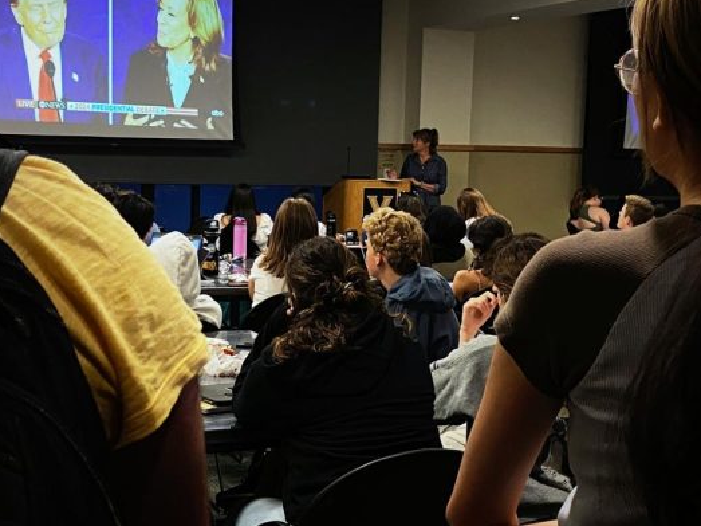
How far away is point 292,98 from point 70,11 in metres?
2.25

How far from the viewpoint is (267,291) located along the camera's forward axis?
504cm

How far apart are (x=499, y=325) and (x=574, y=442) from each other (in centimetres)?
14

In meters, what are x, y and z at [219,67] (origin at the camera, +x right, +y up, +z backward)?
(-1.19, 1.77, -9.74)

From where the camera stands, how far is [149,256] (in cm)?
87

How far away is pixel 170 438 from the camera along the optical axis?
88 centimetres

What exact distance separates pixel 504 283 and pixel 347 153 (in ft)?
24.5

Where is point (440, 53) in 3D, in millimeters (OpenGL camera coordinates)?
(901, 2098, -10757)

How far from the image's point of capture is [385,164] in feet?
35.9

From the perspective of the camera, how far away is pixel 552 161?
11.6 m

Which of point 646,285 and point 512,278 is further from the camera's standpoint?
point 512,278

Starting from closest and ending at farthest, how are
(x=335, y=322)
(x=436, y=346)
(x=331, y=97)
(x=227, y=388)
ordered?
(x=335, y=322), (x=227, y=388), (x=436, y=346), (x=331, y=97)

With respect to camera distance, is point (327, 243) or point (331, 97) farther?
point (331, 97)

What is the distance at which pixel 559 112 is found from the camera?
38.0 feet

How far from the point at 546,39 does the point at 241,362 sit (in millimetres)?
8869

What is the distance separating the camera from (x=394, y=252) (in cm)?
397

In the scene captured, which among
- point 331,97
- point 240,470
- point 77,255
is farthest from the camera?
point 331,97

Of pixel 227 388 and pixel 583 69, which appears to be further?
pixel 583 69

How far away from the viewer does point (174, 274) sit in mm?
5259

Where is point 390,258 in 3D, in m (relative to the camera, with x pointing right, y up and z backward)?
(0.15, 0.02, -4.00)

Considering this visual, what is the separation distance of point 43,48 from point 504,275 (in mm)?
6739

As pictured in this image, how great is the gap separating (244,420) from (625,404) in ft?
6.36

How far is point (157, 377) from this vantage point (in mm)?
848
